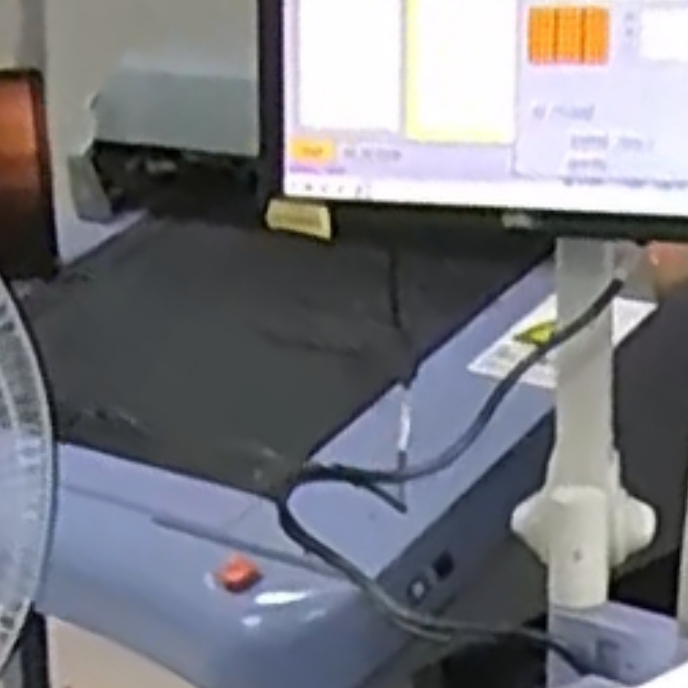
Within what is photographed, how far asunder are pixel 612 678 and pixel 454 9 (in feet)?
1.450

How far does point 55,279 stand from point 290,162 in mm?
1414

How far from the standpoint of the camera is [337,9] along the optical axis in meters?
1.075

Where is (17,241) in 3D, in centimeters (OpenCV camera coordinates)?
(-46.2, -14.3, 237.7)

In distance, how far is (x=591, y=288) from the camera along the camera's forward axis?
3.517 feet

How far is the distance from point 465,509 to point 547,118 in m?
0.727

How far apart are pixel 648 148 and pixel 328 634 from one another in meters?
0.843

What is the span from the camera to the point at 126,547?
1728 mm

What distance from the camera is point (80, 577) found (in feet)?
5.636

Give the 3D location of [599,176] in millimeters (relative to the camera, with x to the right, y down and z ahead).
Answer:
(160, -105, 1021)

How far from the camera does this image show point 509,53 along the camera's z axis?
1.028 m

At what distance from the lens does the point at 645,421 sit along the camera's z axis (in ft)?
6.482

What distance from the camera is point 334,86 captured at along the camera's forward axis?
1091mm

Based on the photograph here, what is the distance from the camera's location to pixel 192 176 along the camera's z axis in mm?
2516

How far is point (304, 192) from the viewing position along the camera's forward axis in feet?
3.632

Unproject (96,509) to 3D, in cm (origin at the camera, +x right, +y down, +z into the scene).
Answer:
(-25.4, 17.2, 169.7)

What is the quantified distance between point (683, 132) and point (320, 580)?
0.815 metres
